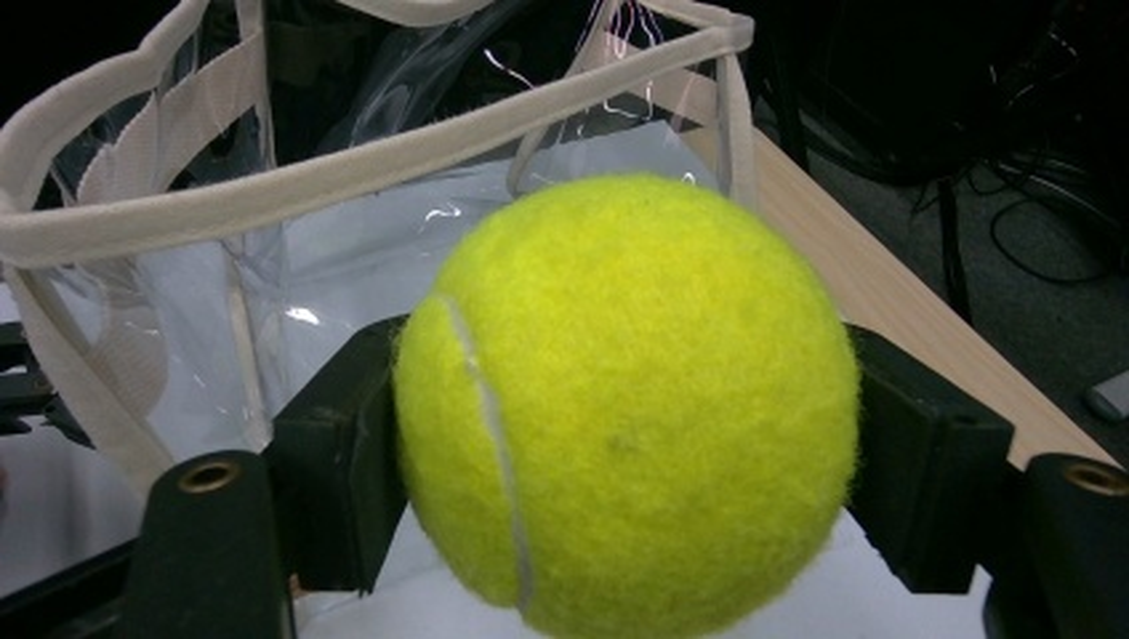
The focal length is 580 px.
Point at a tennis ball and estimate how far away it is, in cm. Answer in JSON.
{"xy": [624, 374], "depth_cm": 6.1}
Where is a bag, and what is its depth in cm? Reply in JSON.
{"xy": [371, 145], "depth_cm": 12.7}
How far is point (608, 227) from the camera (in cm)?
7.0
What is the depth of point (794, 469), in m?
0.064
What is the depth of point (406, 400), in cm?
7.4
